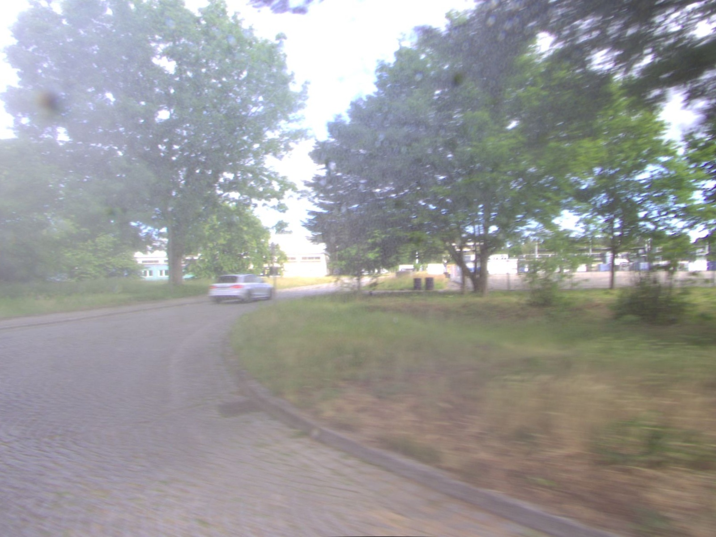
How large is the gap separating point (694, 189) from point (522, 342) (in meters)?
17.8

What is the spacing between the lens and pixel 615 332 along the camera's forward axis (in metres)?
7.45

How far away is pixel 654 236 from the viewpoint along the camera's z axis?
68.5 ft

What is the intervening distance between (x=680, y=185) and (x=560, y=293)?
946cm

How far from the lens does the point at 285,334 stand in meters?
9.03

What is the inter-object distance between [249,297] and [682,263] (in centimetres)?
1798

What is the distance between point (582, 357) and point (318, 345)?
13.1 ft

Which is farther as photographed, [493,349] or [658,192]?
[658,192]

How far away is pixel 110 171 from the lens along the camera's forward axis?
25.2 metres

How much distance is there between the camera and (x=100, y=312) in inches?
694

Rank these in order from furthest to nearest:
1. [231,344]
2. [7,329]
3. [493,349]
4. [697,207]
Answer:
1. [697,207]
2. [7,329]
3. [231,344]
4. [493,349]

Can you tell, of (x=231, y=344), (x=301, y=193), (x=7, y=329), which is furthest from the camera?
(x=301, y=193)

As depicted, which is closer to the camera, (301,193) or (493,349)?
(493,349)

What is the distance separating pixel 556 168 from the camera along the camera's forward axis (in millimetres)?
7483

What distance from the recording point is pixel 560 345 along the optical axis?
732 centimetres

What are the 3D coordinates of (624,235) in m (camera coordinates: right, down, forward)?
(12.58, -1.48, 20.13)

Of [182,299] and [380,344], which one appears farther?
[182,299]

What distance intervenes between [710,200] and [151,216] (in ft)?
86.6

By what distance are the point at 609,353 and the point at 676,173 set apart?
1603cm

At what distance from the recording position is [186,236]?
28770mm

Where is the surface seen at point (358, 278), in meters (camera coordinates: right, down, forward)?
(0.02, 0.39, 17.54)

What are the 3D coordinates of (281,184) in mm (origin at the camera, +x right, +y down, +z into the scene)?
(-4839, -5130, 28292)

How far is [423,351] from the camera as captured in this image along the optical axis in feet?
22.1
